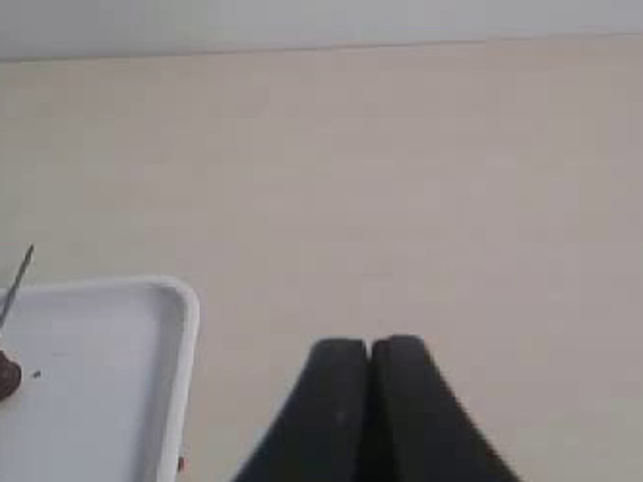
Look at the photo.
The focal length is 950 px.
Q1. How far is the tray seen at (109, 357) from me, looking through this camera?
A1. approx. 42.3 centimeters

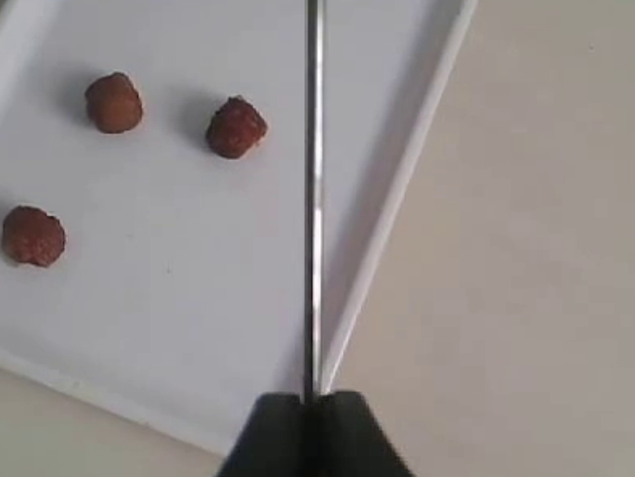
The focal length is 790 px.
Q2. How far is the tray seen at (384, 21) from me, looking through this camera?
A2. approx. 36.7 centimeters

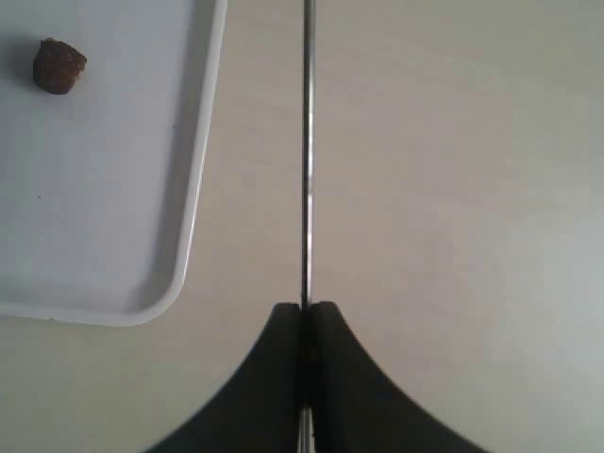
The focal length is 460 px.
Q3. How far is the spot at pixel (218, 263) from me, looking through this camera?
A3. approx. 26.0 centimeters

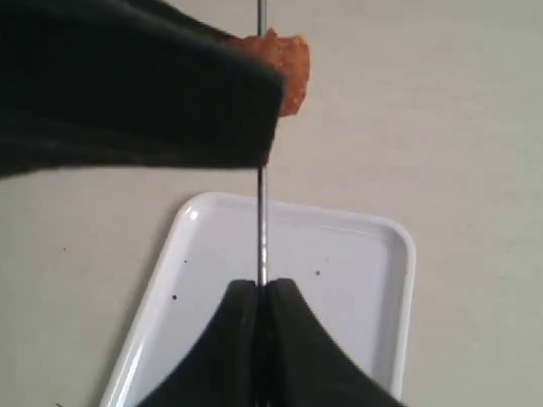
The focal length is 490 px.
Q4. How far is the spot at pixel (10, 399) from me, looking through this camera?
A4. approx. 36.7 centimeters

